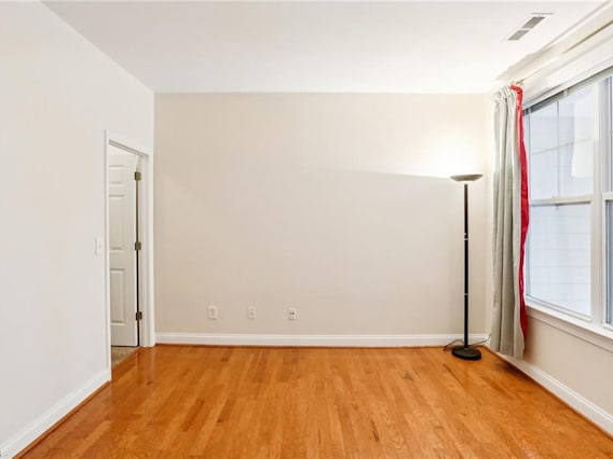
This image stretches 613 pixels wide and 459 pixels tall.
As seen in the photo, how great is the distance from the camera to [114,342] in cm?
365

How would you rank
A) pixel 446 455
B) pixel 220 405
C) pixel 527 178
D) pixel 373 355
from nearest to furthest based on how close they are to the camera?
pixel 446 455 → pixel 220 405 → pixel 527 178 → pixel 373 355

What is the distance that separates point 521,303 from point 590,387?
743 millimetres

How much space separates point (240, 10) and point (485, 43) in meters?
1.78

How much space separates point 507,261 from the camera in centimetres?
307

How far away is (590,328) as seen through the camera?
7.78 feet

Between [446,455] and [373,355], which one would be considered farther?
[373,355]

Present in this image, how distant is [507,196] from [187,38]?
9.30 ft

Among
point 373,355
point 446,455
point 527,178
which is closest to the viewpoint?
point 446,455

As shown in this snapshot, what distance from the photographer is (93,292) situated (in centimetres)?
265

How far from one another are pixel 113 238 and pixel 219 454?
2.49m

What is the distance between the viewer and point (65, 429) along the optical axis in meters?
2.22

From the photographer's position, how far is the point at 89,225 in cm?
260

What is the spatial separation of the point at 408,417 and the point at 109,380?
231 cm

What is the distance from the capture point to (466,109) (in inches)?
146

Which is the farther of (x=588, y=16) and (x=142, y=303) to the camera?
(x=142, y=303)

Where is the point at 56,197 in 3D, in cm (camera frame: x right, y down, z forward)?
(-160, -20, 227)

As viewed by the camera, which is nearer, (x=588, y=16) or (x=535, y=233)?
(x=588, y=16)

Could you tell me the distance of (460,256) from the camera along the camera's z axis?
372 cm

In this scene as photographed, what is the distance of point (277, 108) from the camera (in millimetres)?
3704

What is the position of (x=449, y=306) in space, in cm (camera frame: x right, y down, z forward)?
(147, 79, 372)

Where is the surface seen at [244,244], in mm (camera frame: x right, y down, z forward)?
(-647, 151, 3717)

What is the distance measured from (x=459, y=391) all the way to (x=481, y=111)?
107 inches
